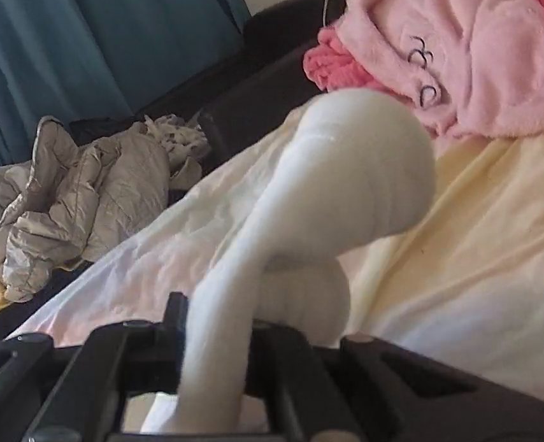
Operator: How far from the camera would you say the surface at column 513, row 27 is, in metres? Round it. Number only.
Robot: 0.43
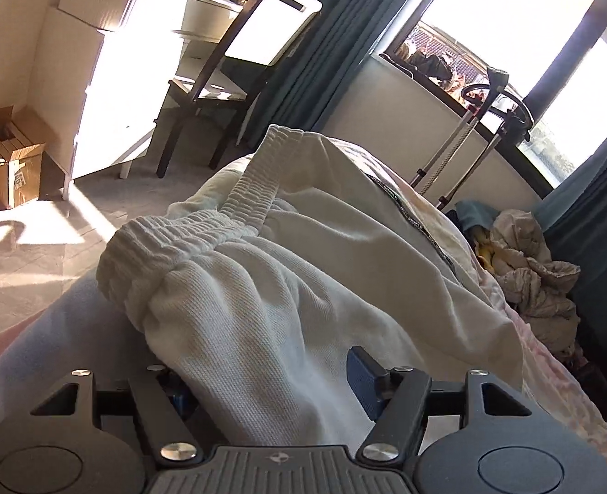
Operator: How far from the camera would you say the surface at column 509, row 161 is, in metres? Round it. Number only.
Robot: 1.57
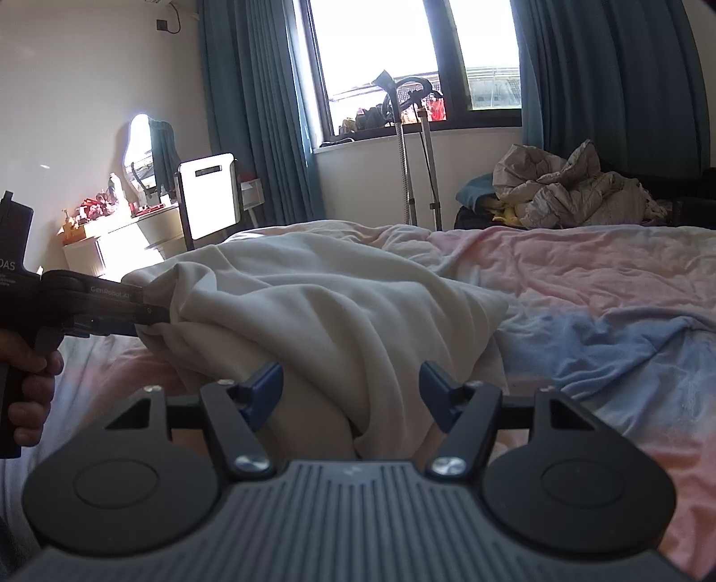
Operator: How far from the camera would you say the surface at column 358, row 230 is, in metres? Round it. Number only.
Robot: 0.60
